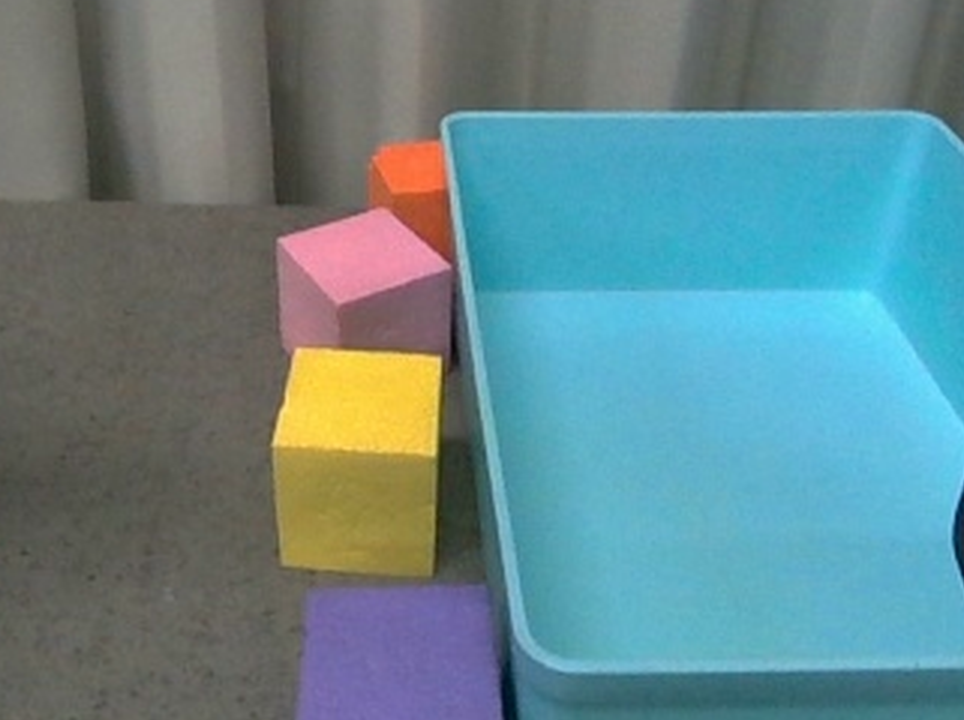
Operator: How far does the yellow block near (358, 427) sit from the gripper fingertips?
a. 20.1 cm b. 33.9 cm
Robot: b. 33.9 cm
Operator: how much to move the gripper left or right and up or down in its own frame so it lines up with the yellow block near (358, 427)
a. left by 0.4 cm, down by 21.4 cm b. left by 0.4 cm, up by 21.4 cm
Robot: a. left by 0.4 cm, down by 21.4 cm
